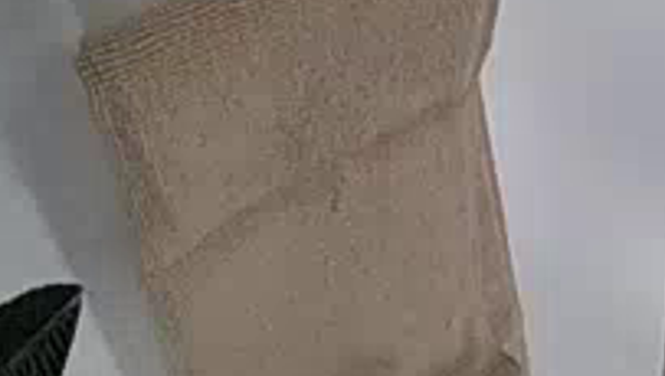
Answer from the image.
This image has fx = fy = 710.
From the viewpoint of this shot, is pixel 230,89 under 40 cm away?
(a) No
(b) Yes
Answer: b
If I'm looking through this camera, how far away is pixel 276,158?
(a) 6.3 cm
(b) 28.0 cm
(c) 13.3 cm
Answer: b
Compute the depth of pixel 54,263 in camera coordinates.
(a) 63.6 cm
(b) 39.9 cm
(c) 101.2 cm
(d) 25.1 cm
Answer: d
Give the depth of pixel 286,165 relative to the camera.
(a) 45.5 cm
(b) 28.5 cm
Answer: b
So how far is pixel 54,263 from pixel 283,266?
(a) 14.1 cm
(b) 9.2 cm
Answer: b
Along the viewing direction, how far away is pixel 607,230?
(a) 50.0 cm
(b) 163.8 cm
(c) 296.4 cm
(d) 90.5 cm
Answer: a
